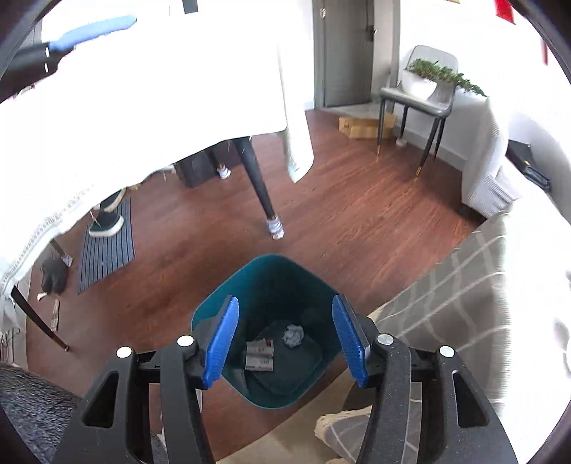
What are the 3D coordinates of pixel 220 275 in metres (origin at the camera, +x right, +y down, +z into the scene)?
(-0.220, 0.120, 0.723)

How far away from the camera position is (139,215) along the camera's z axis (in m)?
0.978

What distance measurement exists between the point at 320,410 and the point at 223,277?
1.692ft

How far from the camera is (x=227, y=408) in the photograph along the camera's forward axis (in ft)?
1.442

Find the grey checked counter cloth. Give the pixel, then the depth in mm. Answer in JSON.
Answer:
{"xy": [457, 303], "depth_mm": 113}

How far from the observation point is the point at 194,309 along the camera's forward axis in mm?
640

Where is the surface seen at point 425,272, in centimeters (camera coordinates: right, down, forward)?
(50.6, 11.5, 66.9)

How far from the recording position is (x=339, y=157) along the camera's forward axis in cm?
120.8

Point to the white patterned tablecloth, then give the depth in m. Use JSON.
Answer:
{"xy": [143, 89], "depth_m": 0.241}

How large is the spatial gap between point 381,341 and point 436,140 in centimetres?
170.0

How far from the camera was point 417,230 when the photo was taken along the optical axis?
80.2cm

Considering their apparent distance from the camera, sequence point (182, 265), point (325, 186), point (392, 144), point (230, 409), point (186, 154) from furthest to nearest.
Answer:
point (392, 144)
point (325, 186)
point (182, 265)
point (230, 409)
point (186, 154)

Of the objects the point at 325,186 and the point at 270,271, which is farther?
the point at 325,186

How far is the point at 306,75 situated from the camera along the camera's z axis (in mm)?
1674

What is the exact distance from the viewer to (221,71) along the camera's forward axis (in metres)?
0.306

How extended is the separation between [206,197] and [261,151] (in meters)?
0.514

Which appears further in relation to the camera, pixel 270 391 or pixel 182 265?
pixel 182 265

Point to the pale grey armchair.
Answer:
[493,171]

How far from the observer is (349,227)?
0.833m

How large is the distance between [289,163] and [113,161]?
0.403 meters
